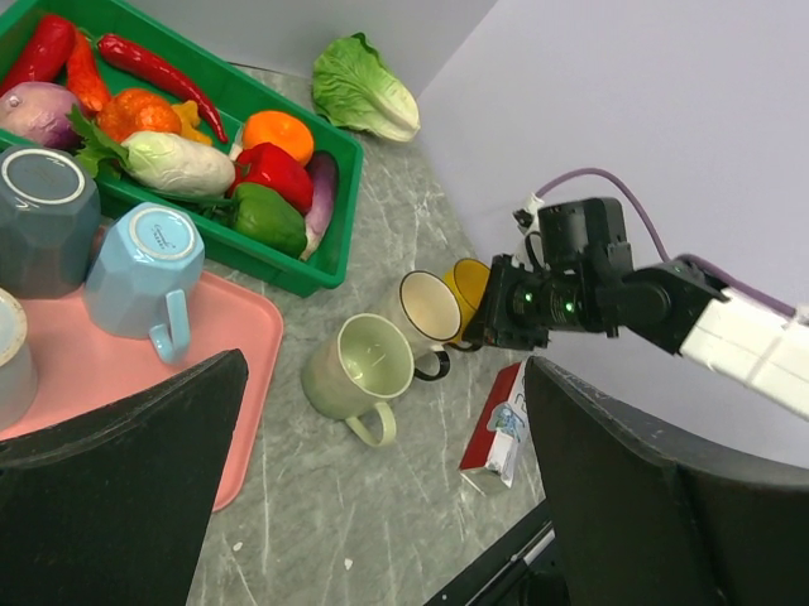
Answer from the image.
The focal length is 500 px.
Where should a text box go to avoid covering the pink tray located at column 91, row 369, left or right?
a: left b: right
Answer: b
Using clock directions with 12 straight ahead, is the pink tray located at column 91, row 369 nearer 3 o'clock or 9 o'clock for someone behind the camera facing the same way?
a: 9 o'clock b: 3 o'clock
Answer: a
